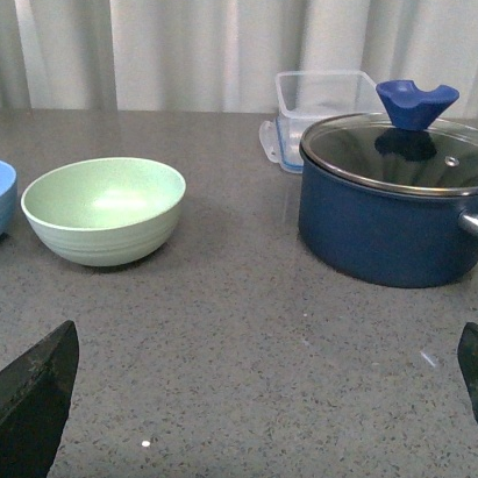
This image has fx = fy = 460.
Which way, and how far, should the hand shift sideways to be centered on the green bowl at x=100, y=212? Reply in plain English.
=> To be in line with the green bowl at x=100, y=212, the fingertips should slide 12.6 cm to the left.
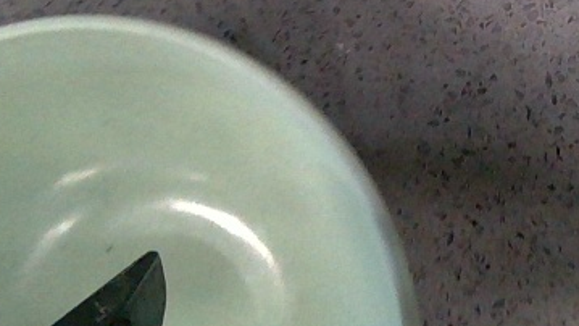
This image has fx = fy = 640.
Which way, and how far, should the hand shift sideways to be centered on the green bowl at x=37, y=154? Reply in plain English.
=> To be in line with the green bowl at x=37, y=154, the fingertips should slide 8.6 cm to the left.
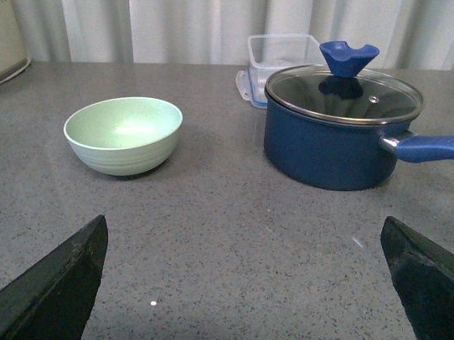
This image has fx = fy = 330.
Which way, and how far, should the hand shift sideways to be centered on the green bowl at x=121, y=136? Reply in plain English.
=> To be in line with the green bowl at x=121, y=136, the fingertips should slide 12.8 cm to the left.
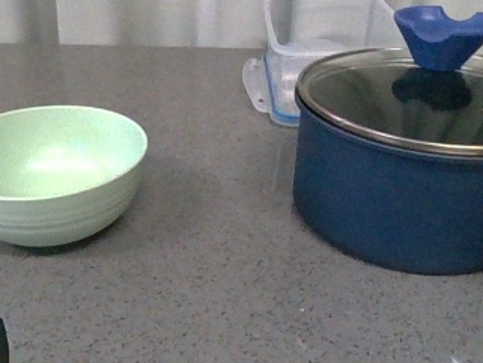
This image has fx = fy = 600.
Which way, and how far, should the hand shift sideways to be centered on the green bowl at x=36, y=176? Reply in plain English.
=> To be in line with the green bowl at x=36, y=176, the fingertips should slide 12.6 cm to the left.
